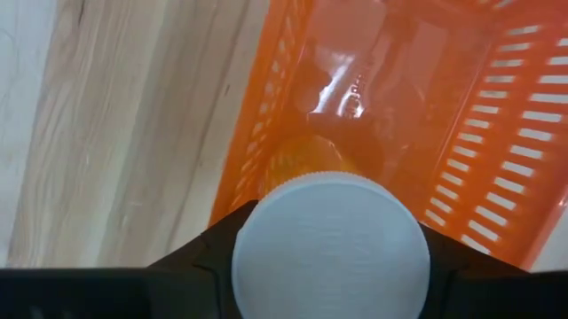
If I pad the canvas so the orange basket at pixel (422, 81) ends up centred, which side needs no padding, left or right? left
In which direction, right or left, would the orange basket at pixel (422, 81) travel across the frame if it were brought toward the middle? left
